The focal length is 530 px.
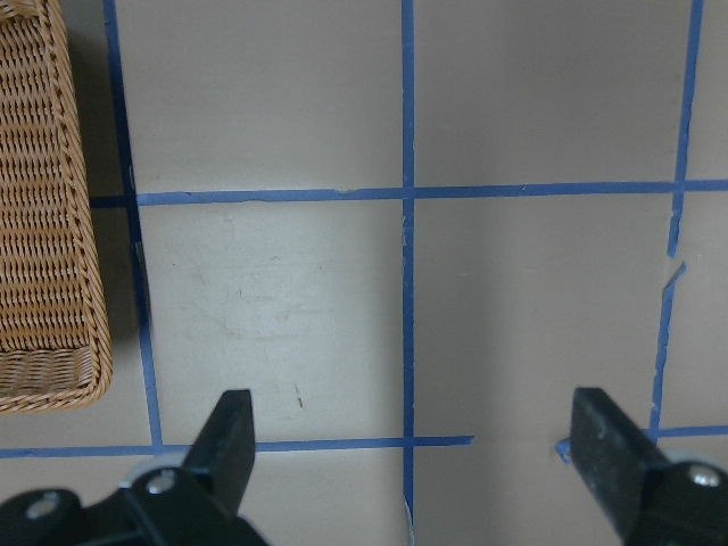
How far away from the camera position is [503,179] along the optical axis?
462 mm

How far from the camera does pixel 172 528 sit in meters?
0.08

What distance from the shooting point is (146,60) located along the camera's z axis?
0.43 m

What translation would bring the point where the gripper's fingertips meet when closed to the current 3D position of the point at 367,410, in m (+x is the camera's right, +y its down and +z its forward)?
(-0.017, 0.093, 0.344)

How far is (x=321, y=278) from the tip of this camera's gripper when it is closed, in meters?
0.32

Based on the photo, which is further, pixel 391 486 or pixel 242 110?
pixel 391 486

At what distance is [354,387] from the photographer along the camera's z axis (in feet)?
1.64

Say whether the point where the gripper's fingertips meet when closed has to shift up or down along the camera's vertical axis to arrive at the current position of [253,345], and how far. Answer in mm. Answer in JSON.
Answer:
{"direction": "down", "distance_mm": 29}

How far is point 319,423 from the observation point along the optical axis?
19.89 inches

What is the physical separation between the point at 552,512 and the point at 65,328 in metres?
0.49

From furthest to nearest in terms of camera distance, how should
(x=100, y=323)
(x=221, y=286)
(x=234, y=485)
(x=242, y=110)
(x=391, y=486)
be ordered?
(x=391, y=486) → (x=221, y=286) → (x=242, y=110) → (x=100, y=323) → (x=234, y=485)

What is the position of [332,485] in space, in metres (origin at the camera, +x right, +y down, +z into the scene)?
(-0.040, 0.209, 0.519)

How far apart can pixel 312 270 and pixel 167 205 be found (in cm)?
13.6

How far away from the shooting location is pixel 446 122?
1.477 feet

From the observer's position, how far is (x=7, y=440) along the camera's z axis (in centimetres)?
50.0

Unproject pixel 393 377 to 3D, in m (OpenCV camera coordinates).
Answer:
(0.018, 0.099, 0.497)

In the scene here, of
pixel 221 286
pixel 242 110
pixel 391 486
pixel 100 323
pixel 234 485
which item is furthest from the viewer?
pixel 391 486

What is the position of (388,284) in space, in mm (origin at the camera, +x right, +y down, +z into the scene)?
(14, 12, 479)

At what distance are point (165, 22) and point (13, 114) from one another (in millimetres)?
144

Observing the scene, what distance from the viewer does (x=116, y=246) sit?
464 millimetres

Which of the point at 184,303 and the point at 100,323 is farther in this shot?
the point at 184,303

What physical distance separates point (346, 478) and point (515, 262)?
26.4 centimetres

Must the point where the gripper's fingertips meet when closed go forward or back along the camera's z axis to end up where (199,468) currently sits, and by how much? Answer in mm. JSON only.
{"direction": "back", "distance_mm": 50}

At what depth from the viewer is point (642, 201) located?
0.47 meters

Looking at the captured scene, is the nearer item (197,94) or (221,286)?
(197,94)

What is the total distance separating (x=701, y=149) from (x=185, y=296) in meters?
0.47

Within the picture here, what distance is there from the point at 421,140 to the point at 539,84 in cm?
10.9
